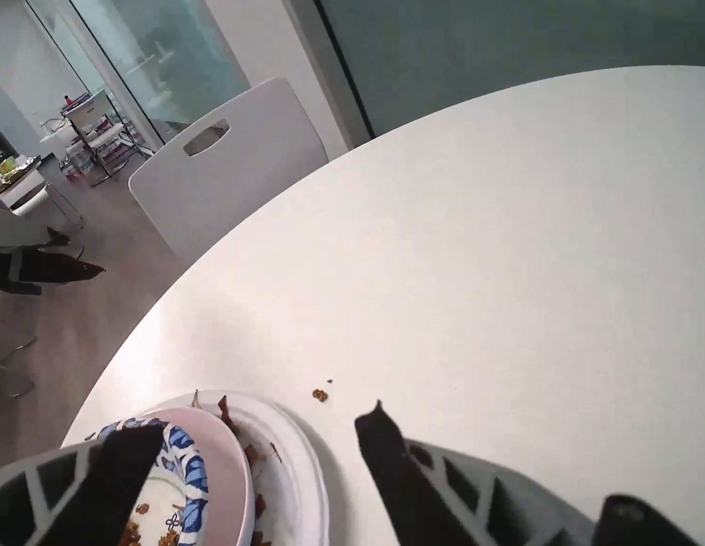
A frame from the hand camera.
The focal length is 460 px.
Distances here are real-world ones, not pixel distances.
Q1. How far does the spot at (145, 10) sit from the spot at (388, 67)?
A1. Roughly 173.9 cm in a straight line.

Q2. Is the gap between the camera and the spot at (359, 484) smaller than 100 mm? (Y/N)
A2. N

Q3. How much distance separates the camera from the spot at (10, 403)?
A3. 199.0 cm from the camera.

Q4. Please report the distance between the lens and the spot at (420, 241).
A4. Its depth is about 45.0 cm.

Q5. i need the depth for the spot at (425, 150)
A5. Roughly 58.5 cm from the viewpoint.

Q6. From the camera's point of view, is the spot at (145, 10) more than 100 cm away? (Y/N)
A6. Y

